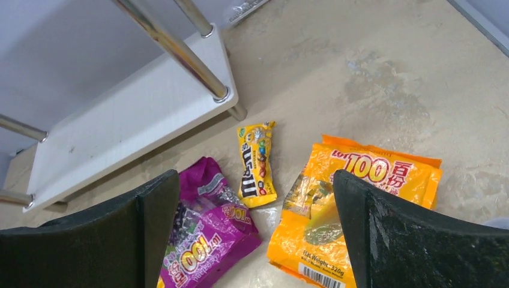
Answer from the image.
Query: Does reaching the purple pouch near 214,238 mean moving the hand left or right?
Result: Left
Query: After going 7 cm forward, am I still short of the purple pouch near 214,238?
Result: No
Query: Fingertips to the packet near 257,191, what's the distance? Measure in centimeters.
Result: 21.9 cm
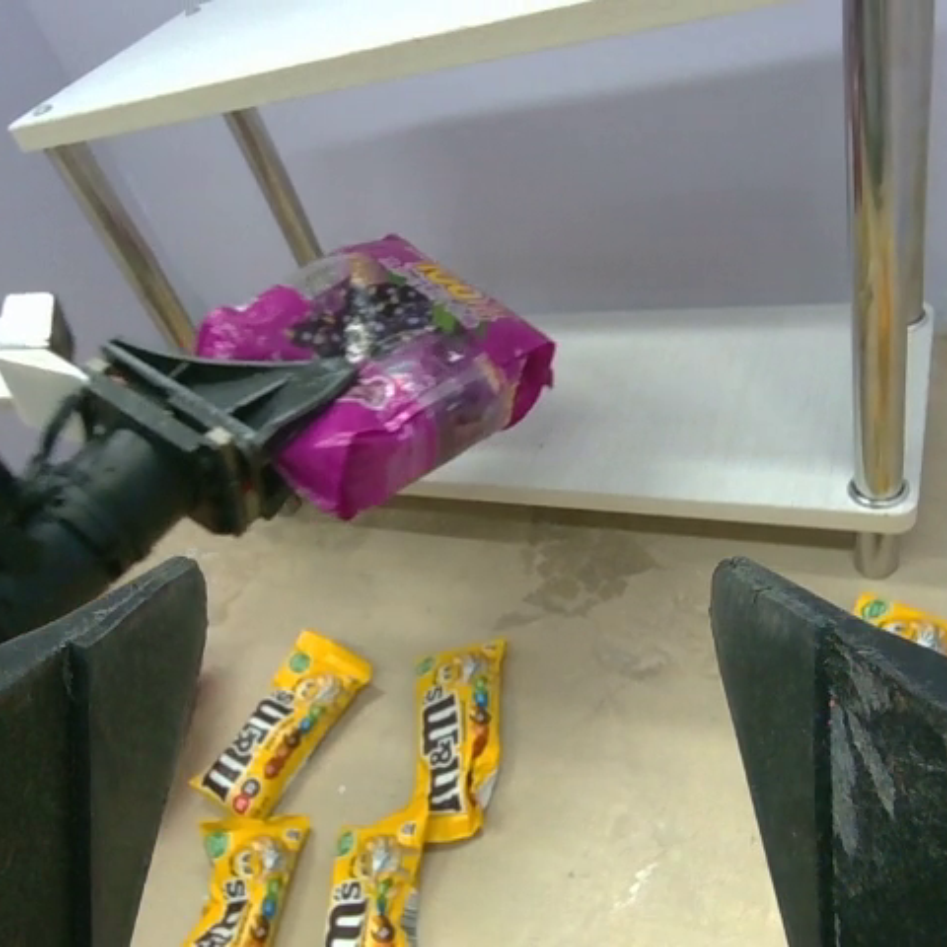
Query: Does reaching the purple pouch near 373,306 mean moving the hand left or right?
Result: Left
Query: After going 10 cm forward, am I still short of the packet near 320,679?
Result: Yes
